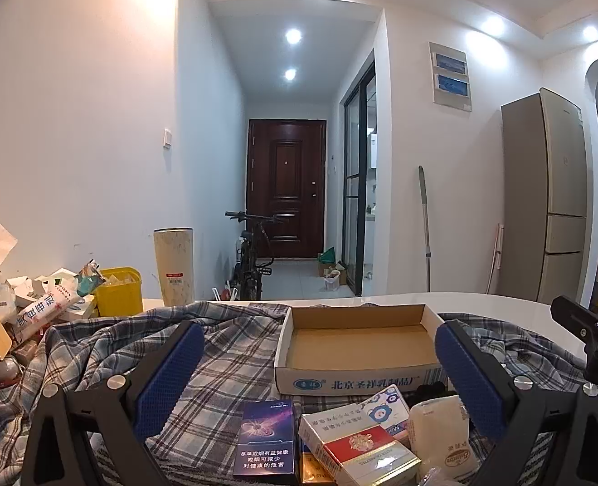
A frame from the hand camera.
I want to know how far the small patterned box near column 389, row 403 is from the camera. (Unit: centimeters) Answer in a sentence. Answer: The small patterned box near column 389, row 403 lies at roughly 23.1 cm from the camera.
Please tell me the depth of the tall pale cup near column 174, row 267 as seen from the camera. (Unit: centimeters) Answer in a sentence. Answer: From the viewpoint of this photo, the tall pale cup near column 174, row 267 is 49.5 cm away.
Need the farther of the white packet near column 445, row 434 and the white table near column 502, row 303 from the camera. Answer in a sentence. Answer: Between the white packet near column 445, row 434 and the white table near column 502, row 303, the more distant from the lens is the white table.
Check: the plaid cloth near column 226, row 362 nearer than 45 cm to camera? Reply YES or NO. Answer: YES
